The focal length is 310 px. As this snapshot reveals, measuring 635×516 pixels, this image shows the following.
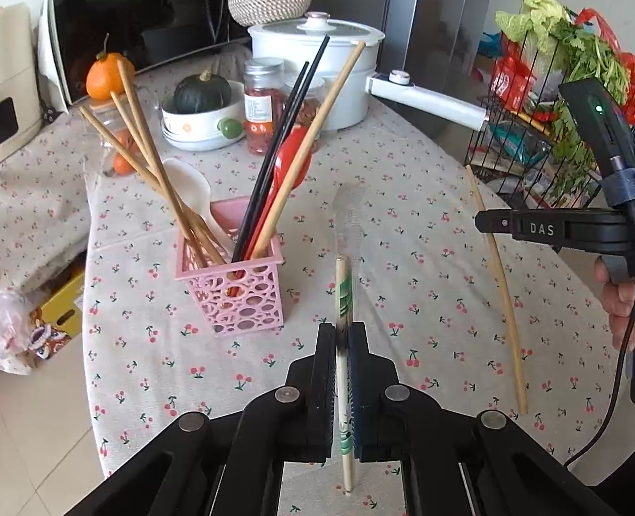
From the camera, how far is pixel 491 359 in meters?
0.261

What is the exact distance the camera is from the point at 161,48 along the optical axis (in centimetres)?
46.0

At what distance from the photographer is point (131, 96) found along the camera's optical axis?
0.143 meters

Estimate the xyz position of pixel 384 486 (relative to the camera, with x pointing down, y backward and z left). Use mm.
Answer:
(181, -193, -49)

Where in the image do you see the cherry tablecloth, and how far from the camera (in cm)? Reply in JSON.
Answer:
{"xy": [428, 266], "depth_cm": 34.1}

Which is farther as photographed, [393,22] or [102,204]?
[393,22]

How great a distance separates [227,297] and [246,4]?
1.682 ft

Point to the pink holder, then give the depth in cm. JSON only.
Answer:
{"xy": [230, 286], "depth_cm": 22.5}

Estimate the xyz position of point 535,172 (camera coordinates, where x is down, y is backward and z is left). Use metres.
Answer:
(-0.167, -0.481, -0.423)

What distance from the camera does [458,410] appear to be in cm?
23.1

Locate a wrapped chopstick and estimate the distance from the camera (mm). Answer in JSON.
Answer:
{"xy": [343, 296], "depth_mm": 133}

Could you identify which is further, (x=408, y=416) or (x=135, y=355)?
(x=135, y=355)

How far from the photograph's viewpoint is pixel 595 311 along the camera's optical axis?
0.930 feet

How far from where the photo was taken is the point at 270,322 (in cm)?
28.0

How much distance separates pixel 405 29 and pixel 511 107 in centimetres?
31.0

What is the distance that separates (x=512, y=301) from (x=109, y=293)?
0.461 metres

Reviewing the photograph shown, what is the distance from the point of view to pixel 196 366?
256 mm

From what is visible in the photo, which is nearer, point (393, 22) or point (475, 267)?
point (475, 267)

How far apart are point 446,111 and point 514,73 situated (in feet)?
0.598

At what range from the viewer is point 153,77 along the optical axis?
515mm
